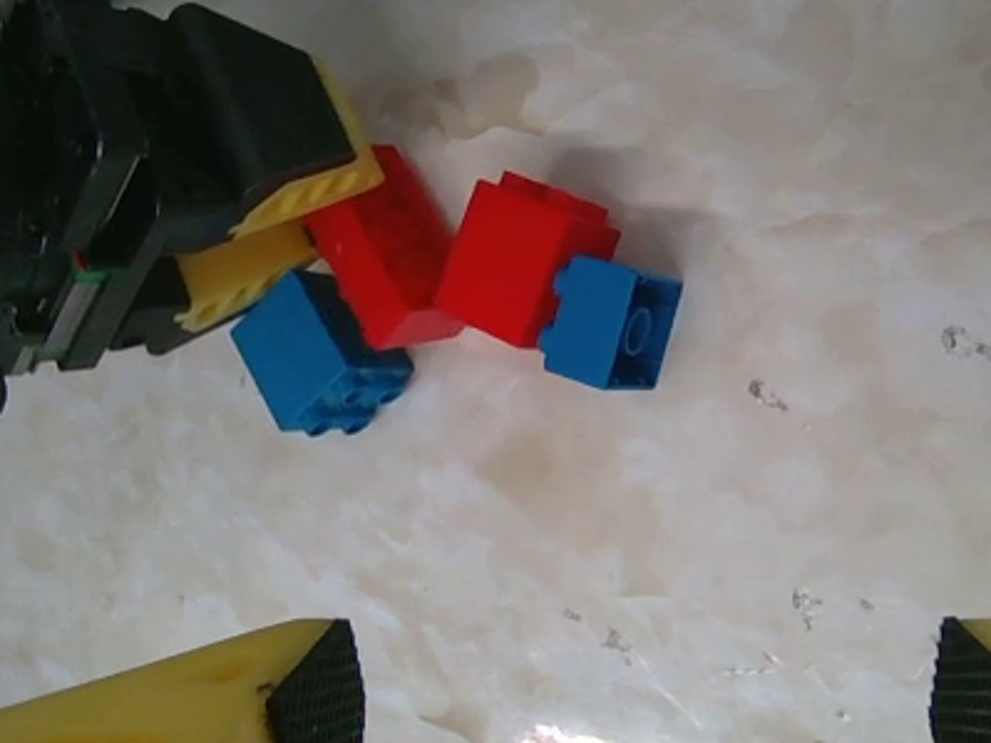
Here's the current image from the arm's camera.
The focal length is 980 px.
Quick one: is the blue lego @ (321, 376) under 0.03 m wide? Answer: No
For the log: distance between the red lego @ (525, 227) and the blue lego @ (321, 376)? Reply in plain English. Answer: The distance from the red lego @ (525, 227) to the blue lego @ (321, 376) is 7.8 cm.
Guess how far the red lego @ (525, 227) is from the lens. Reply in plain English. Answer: The distance between the lens and the red lego @ (525, 227) is 26.0 cm.
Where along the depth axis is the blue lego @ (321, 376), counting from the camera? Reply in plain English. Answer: The distance from the camera to the blue lego @ (321, 376) is 28.3 cm.
